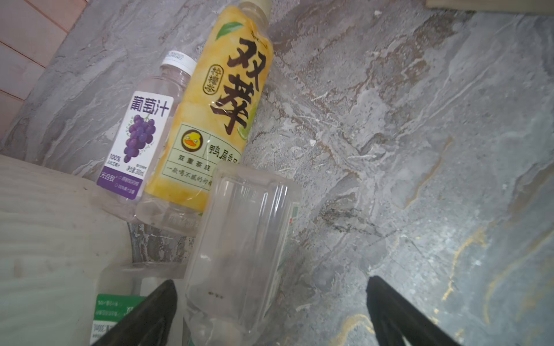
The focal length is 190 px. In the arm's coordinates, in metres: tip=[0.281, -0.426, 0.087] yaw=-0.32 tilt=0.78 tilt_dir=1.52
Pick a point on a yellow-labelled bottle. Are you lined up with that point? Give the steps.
Yellow-labelled bottle: pixel (216, 111)
Going straight down, the gripper lands at: (292, 269)
Offset right in the image ≈ -0.044 m
Offset up in the image ≈ 0.109 m
Image right, in the arm's axes = (cos(yaw), sin(yaw)) = (cos(-0.32), sin(-0.32)) = (0.949, -0.315)
Image up, in the arm's axes = (-sin(yaw), cos(yaw)) = (0.315, 0.949)
Move = offset right × image right + offset up × image up = -0.044 × (0.949, -0.315) + 0.109 × (0.315, 0.949) = (-0.007, 0.117) m
Goal = tip + move = (0.281, -0.426) + (-0.007, 0.117) = (0.274, -0.309) m
Length of the move = √((-0.007)² + 0.117²) = 0.117 m
Lined up (within 0.02 m)? 0.117 ≥ 0.02, so no
